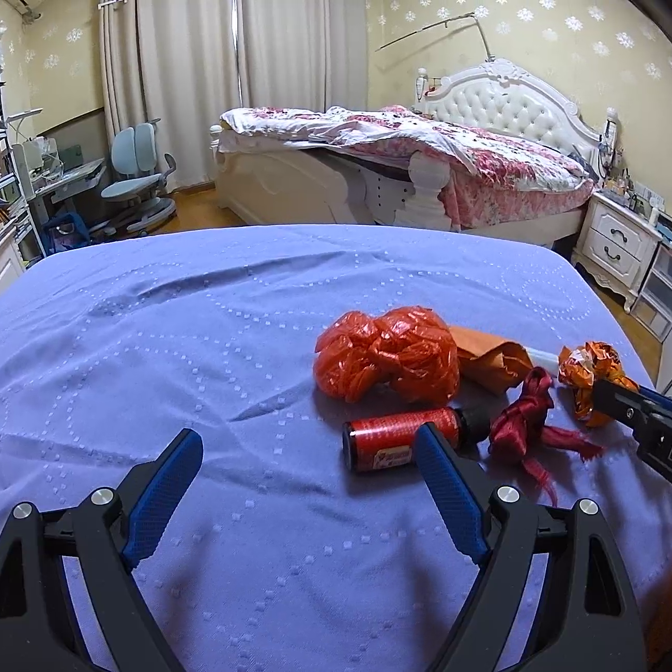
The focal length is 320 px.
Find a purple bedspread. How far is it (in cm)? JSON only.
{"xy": [287, 561], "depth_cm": 10.9}
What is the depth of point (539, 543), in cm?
5.0
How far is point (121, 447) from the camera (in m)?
0.147
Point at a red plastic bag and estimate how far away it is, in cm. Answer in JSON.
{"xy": [407, 348], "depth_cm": 14.1}
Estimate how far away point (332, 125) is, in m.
0.776
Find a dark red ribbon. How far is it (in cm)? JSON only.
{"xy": [519, 428], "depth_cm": 11.8}
